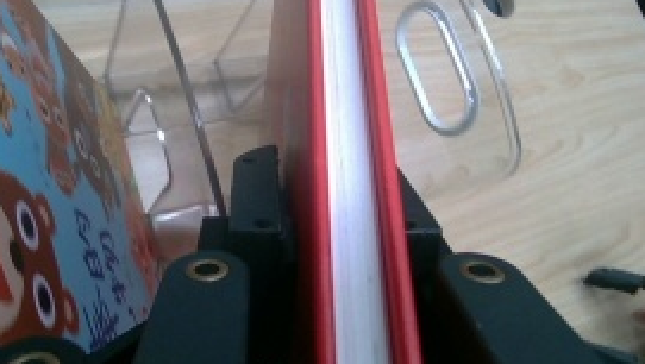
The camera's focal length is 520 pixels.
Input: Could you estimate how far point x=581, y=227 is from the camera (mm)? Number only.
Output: 518
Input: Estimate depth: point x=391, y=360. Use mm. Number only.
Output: 67
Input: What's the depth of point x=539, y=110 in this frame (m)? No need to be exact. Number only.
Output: 0.54
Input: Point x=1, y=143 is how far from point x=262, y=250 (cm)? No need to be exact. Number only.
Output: 8
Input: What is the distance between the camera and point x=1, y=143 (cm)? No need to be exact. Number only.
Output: 11
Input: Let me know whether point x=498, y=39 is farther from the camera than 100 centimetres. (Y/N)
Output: N
